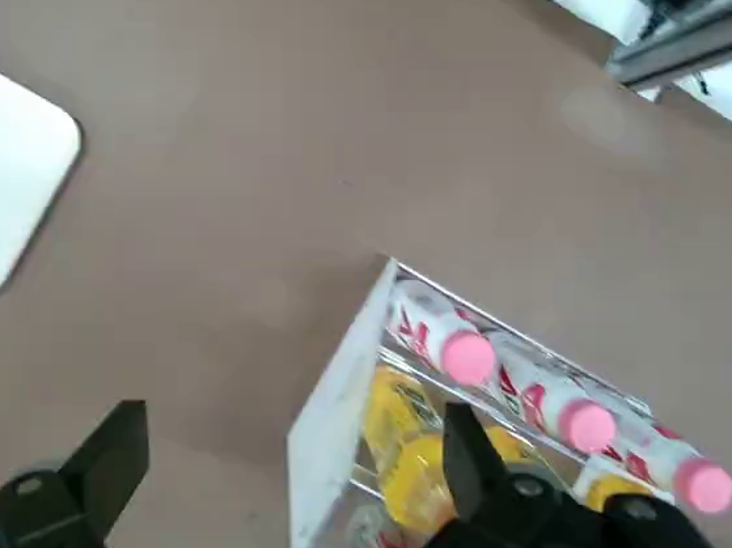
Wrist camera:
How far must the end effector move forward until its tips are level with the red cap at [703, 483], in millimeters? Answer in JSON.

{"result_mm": 236}

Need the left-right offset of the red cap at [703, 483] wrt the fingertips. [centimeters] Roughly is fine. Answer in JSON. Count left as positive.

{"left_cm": -31}

